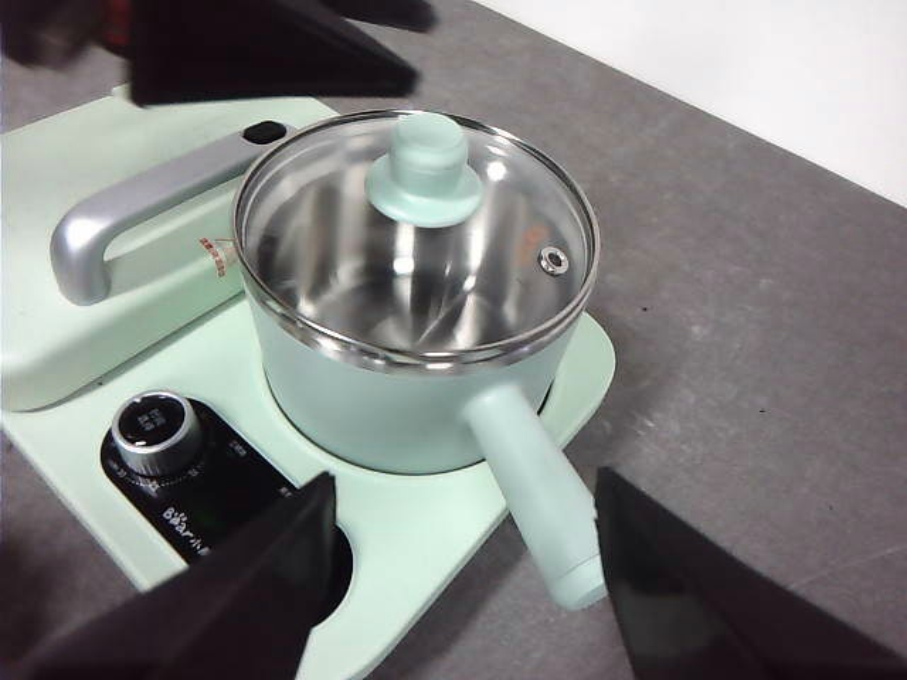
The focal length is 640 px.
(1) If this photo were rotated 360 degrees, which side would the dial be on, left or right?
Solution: Left
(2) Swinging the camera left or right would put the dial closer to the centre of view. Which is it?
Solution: Left
